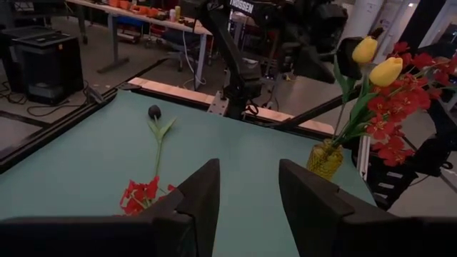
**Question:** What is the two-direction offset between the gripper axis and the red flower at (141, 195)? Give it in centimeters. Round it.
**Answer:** 15 centimeters to the left, 16 centimeters down

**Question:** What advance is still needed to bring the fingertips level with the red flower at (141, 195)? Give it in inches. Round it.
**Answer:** 8 inches

